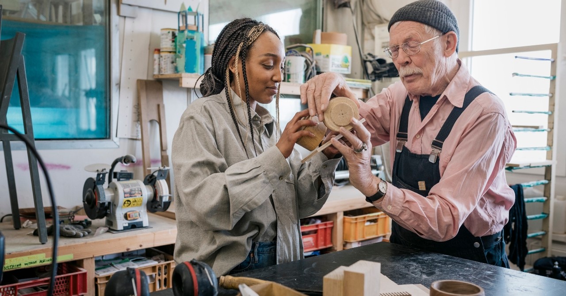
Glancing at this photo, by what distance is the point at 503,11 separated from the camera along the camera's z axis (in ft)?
12.0

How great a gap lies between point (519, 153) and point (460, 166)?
2406 mm

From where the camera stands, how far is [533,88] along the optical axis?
3.52m

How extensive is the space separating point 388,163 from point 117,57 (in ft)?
7.40

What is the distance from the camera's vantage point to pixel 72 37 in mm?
2779

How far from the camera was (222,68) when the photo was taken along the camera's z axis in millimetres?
1658

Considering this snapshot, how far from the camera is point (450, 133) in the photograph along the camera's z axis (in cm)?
166

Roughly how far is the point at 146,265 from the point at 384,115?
1.35 m

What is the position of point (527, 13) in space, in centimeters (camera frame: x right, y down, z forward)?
(173, -95, 353)

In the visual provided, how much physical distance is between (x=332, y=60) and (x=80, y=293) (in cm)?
238

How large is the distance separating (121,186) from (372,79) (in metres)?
2.29

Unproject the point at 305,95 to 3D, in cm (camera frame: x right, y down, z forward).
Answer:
(7, -17, 160)

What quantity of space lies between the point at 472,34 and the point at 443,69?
92.0 inches

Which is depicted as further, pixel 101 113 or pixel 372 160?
pixel 372 160

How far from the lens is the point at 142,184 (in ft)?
8.30

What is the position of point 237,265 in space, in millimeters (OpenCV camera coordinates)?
(-133, 342, 1456)

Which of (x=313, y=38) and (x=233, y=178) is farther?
(x=313, y=38)

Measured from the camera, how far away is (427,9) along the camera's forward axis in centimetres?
169

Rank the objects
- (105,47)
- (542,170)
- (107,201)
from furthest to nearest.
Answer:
(542,170)
(105,47)
(107,201)

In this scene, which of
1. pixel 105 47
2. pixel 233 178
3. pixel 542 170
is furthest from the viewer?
pixel 542 170

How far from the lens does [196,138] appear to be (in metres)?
1.43

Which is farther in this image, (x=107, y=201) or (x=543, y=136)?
(x=543, y=136)

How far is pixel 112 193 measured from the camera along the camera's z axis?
8.09 ft
